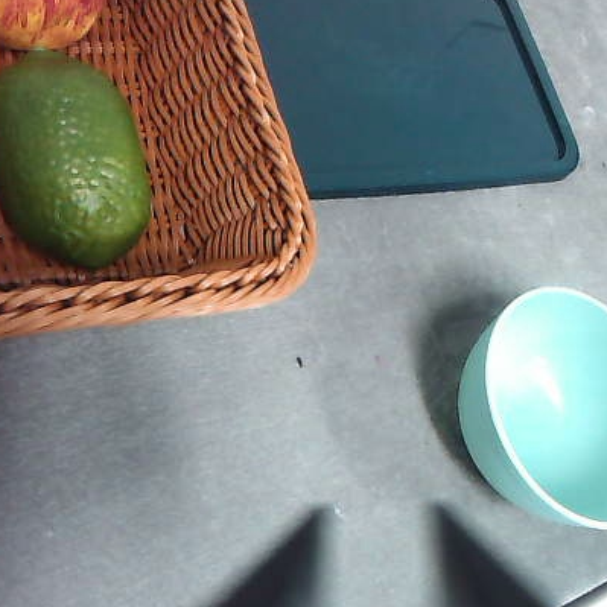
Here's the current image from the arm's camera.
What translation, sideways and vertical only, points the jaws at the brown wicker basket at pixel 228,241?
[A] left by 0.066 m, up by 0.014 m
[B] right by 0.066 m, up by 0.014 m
A
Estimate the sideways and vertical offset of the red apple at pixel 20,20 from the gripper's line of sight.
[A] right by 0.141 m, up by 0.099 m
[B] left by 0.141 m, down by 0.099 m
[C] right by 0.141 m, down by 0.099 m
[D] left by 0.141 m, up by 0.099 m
D
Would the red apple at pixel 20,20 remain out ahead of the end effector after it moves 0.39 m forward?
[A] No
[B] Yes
A
